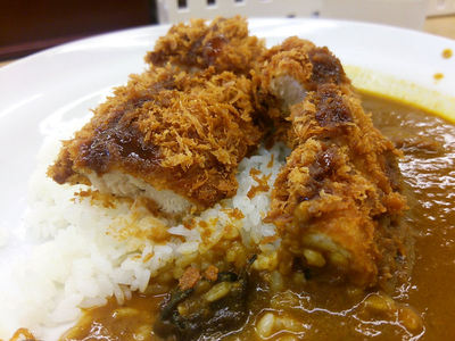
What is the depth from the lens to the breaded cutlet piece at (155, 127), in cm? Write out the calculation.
Edges: (50, 174), (252, 82)
Actual size across the line of sight ≈ 10.7 cm
Apparent size = √((252 - 50)² + (174 - 82)²) = 222 px
Focal length ≈ 390 px
Distance from the camera = focal length × actual size / apparent size = 390 × 10.7 / 222 = 18.8 cm
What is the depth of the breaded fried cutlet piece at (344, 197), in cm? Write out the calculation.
Edges: (338, 86), (338, 275)
Actual size across the line of sight ≈ 8.2 cm
Apparent size = 275 - 86 = 189 px
Distance from the camera = focal length × actual size / apparent size = 390 × 8.2 / 189 = 16.9 cm
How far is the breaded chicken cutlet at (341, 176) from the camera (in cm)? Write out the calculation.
Edges: (326, 48), (338, 275)
Actual size across the line of sight ≈ 10.7 cm
Apparent size = √((338 - 326)² + (275 - 48)²) = 227 px
Distance from the camera = focal length × actual size / apparent size = 390 × 10.7 / 227 = 18.4 cm
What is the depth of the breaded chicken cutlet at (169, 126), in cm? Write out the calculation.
Edges: (242, 17), (89, 184)
Actual size across the line of sight ≈ 12.1 cm
Apparent size = √((242 - 89)² + (184 - 17)²) = 226 px
Distance from the camera = focal length × actual size / apparent size = 390 × 12.1 / 226 = 20.9 cm
